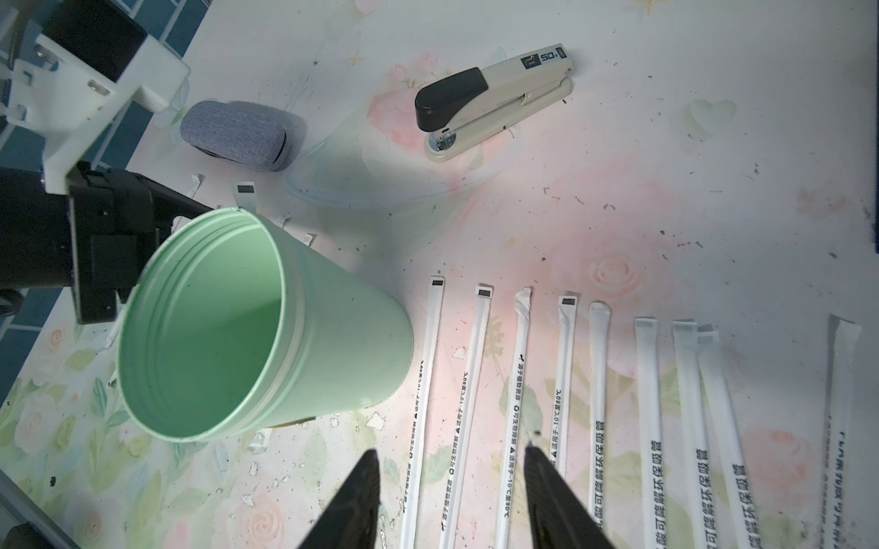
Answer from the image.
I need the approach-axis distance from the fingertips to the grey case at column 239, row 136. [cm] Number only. 33.5
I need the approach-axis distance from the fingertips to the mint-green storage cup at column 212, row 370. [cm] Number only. 9.5
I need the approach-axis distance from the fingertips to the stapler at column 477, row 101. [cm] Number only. 25.7
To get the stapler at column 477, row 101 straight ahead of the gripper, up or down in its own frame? up
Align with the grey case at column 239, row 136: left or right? left
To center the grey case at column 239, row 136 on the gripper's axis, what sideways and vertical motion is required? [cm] left by 24.5, then up by 7.2
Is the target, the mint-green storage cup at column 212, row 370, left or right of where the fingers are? left
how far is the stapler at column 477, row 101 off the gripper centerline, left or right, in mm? right by 28
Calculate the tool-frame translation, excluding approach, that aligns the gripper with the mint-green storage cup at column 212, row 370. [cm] left by 15.5, then down by 5.0
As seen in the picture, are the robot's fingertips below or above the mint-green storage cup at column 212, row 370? below
